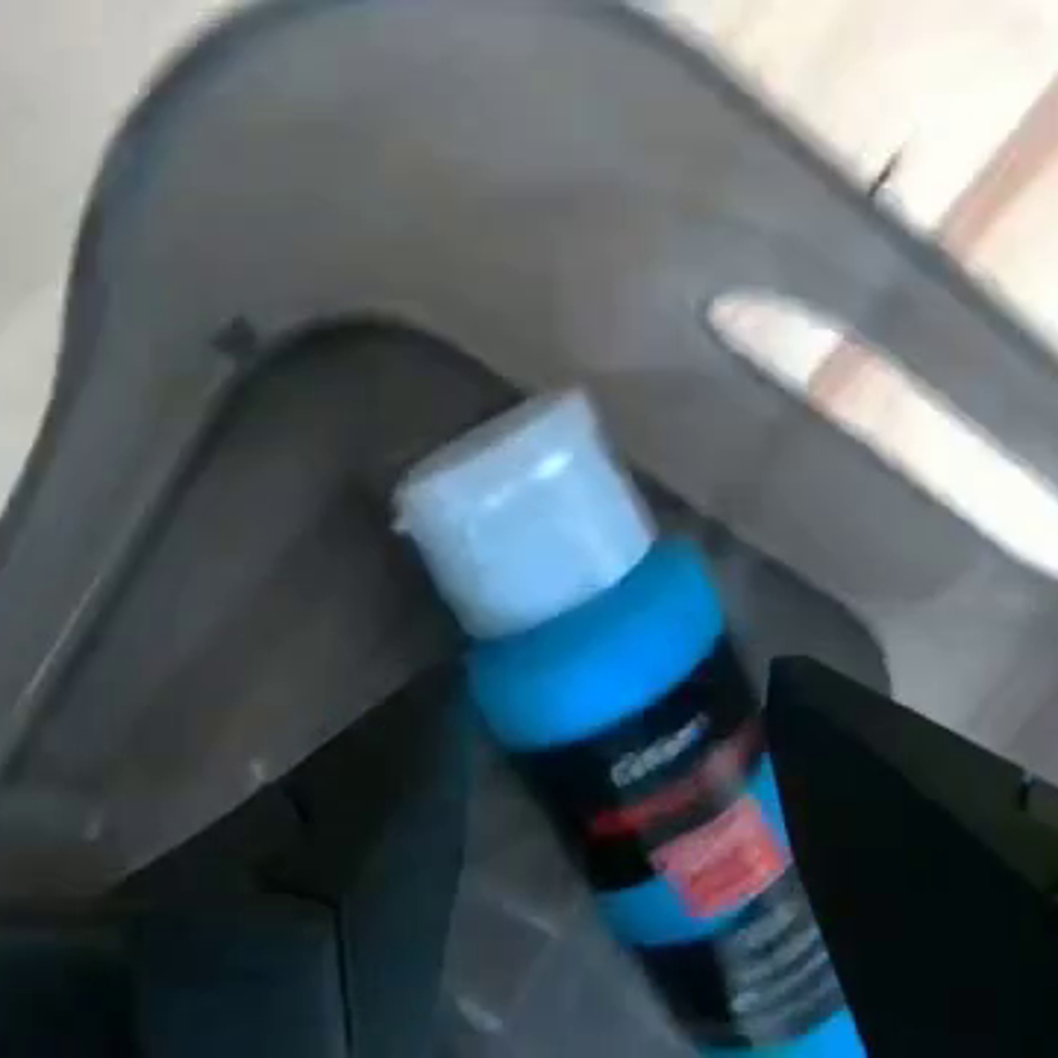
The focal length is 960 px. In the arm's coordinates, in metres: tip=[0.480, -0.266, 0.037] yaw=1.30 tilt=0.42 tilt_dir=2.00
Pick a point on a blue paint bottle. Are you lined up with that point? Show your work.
Blue paint bottle: at (598, 733)
Spot straight below the gripper: (637, 691)
Offset right in the image ≈ -0.004 m
Offset up in the image ≈ -0.005 m
Image right, in the arm's axes = (cos(yaw), sin(yaw)) = (cos(1.30), sin(1.30)) = (0.267, 0.964)
Image up, in the arm's axes = (-sin(yaw), cos(yaw)) = (-0.964, 0.267)
Move = offset right × image right + offset up × image up = -0.004 × (0.267, 0.964) + (-0.005) × (-0.964, 0.267) = (0.004, -0.005) m
New position = tip + move = (0.480, -0.266) + (0.004, -0.005) = (0.484, -0.271) m
Length of the move = √(0.004² + (-0.005)²) = 0.006 m
Lined up (within 0.02 m)? 0.006 < 0.02, so yes
